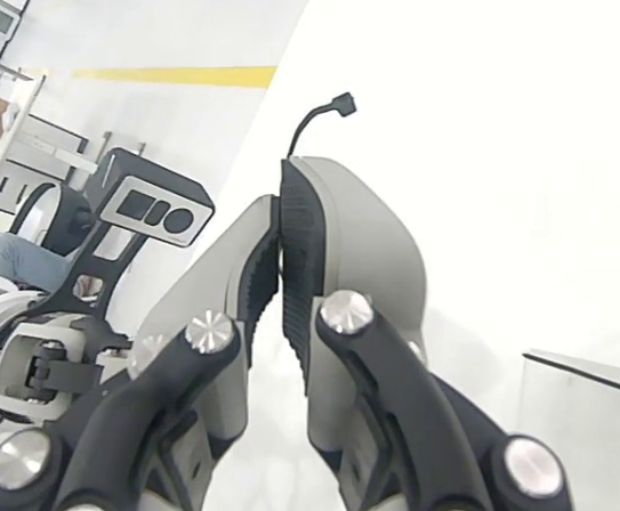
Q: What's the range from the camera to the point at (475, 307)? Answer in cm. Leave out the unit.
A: 32.0
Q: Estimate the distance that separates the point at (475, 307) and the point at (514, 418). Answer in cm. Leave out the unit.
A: 6.4
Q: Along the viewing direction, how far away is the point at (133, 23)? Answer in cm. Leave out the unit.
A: 361.2
